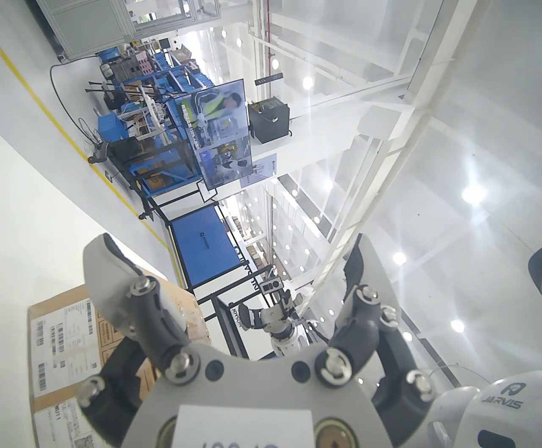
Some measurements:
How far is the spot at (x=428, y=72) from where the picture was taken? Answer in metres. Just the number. 3.13
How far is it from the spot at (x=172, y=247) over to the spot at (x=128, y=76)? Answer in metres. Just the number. 3.27
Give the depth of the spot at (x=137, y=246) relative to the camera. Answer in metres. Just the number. 2.27
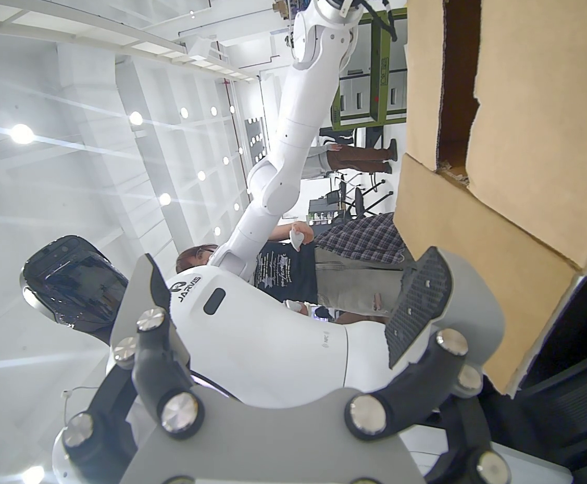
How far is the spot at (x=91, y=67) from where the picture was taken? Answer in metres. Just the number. 3.79
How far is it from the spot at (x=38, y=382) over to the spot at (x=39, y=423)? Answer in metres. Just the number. 0.55
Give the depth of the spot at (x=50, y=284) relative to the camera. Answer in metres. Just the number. 0.45
